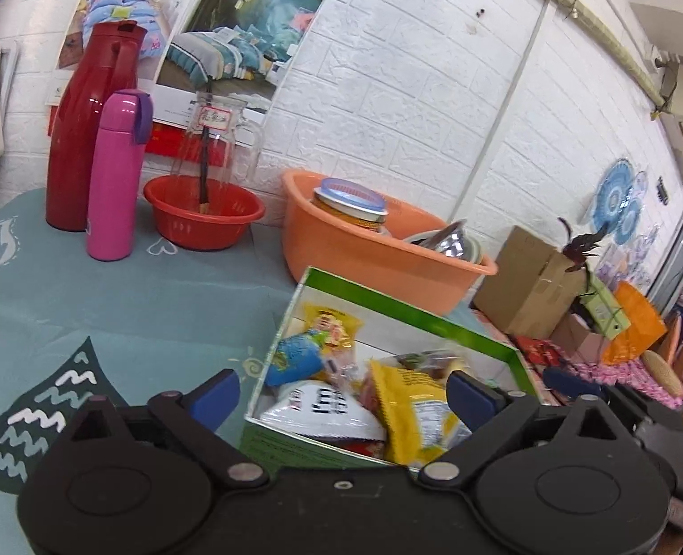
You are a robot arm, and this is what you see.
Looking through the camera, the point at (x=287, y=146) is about 530mm away.
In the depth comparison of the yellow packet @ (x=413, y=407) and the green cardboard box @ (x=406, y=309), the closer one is the yellow packet.
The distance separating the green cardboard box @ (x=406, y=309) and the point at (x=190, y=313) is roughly 228mm.
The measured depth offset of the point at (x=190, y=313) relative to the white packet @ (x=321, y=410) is 113mm.
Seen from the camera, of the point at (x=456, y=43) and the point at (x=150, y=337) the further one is the point at (x=456, y=43).
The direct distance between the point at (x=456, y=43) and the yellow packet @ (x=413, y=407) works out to 633mm.
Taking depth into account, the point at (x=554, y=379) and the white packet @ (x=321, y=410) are 176mm apart.
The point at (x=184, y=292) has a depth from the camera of 340mm.
